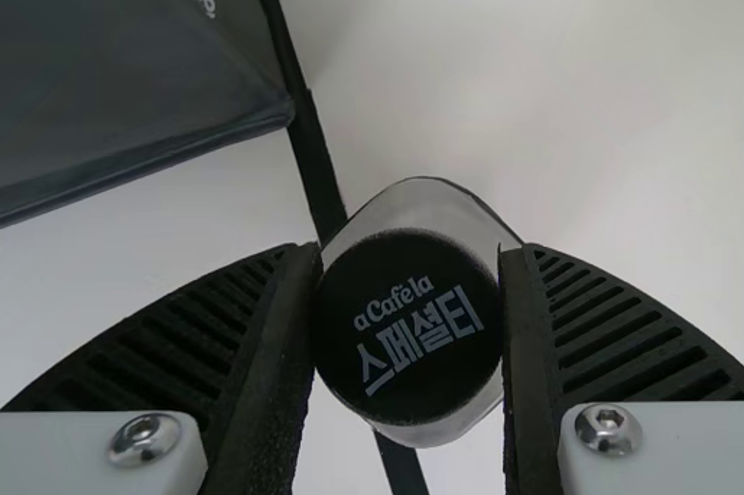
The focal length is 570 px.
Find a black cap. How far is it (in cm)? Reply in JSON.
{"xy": [408, 316], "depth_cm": 10.5}
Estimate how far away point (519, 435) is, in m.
0.070
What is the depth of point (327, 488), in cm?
29.8
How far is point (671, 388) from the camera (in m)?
0.076
